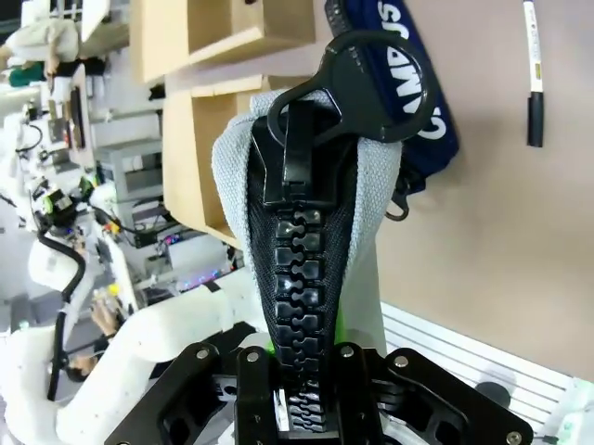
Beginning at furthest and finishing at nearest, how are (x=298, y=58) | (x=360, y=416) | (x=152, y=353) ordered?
(x=152, y=353)
(x=298, y=58)
(x=360, y=416)

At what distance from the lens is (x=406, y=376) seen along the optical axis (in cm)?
9.5

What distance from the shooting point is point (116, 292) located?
7.382 feet

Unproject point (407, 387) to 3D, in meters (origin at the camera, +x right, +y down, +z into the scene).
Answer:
(0.034, 0.049, 0.093)

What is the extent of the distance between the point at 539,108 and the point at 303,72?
298 mm

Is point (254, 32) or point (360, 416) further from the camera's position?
point (254, 32)

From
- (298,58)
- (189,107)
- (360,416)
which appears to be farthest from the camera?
(189,107)

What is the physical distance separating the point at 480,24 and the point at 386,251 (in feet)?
0.931

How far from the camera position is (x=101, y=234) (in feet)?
7.673

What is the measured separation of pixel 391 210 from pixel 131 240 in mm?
2011

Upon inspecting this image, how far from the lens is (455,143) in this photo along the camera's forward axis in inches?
11.76

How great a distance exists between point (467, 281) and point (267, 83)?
1.036ft

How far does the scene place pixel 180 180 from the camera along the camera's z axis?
1.939 feet

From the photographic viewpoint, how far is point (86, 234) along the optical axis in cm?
262.2

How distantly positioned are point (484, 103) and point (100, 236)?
2.755m

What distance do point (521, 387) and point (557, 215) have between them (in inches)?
9.01

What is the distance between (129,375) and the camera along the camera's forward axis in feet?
1.808

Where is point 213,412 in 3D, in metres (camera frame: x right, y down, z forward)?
(-0.029, 0.063, 0.103)

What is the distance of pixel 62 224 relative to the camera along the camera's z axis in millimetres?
624

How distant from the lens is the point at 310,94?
0.332 feet

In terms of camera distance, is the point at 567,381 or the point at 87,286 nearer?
the point at 567,381

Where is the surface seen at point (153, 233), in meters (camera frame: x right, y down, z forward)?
(-0.942, 0.029, 2.093)

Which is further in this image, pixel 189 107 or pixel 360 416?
pixel 189 107
